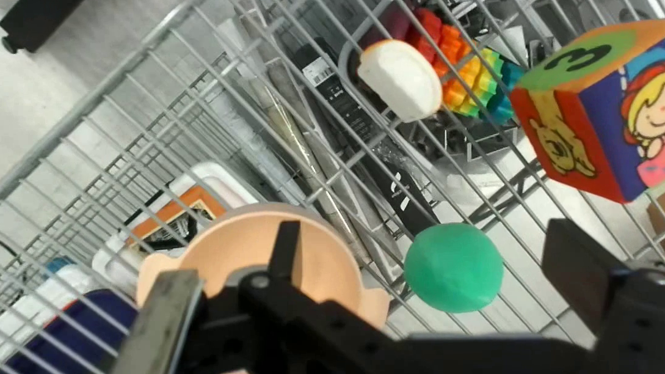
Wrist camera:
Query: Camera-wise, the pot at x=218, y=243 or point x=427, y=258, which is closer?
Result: The pot at x=218, y=243 is the nearer one.
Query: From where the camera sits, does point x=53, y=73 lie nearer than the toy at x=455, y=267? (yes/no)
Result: no
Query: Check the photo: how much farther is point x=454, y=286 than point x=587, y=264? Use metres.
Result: My estimate is 0.172 metres.
